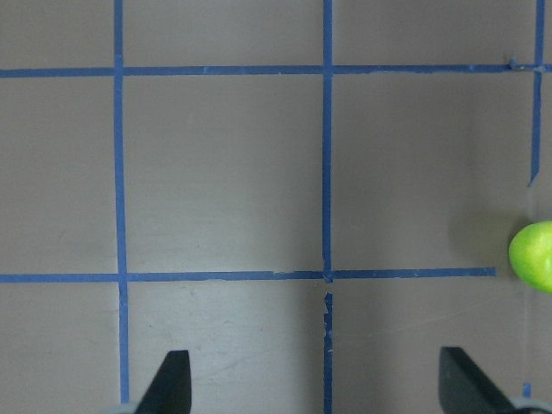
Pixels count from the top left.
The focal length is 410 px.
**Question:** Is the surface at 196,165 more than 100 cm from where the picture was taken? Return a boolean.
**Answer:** False

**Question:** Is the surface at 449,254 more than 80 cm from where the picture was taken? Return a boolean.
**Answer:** False

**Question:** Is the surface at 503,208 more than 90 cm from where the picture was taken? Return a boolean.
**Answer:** False

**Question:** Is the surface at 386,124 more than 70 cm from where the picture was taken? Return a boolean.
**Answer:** False

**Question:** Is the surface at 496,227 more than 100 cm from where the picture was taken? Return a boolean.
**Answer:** False

